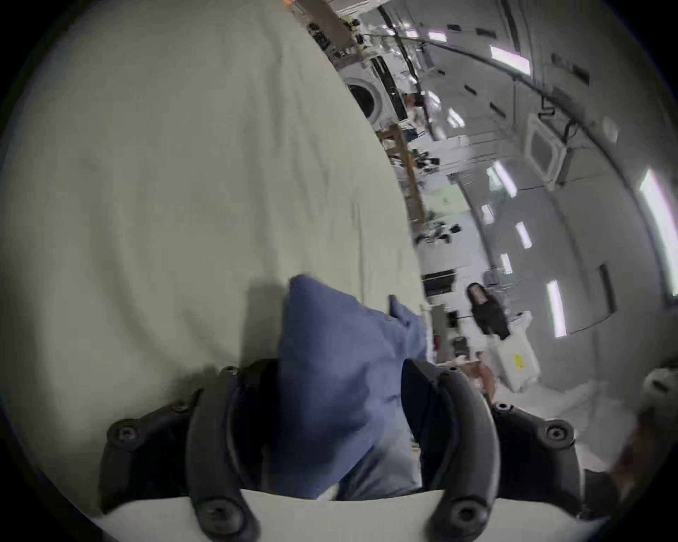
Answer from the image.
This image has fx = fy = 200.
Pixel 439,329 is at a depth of 3.62 metres.
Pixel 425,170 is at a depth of 3.96 metres.
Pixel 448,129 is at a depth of 5.42 metres.
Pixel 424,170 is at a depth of 3.96 metres.
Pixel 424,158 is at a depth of 4.01 metres.
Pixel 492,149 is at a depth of 4.78 metres.
